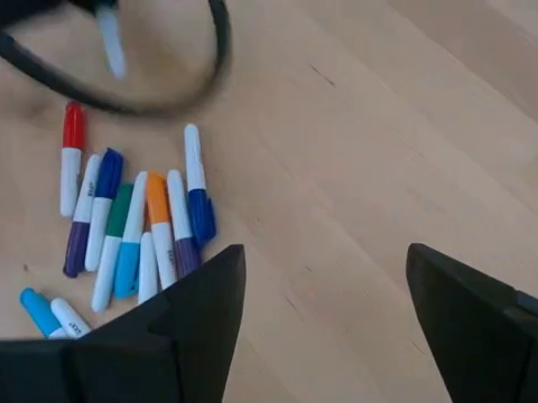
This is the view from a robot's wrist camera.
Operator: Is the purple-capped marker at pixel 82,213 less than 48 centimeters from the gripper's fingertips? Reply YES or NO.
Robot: YES.
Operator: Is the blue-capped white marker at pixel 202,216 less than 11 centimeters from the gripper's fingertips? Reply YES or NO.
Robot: NO.
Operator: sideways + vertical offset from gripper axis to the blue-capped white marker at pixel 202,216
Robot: 7.6 centimeters to the left, 3.9 centimeters down.
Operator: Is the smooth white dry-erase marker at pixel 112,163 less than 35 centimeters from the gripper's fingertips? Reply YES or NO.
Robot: YES.
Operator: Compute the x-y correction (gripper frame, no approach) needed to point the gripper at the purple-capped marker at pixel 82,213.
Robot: 16.4 centimeters to the left, 4.1 centimeters down.
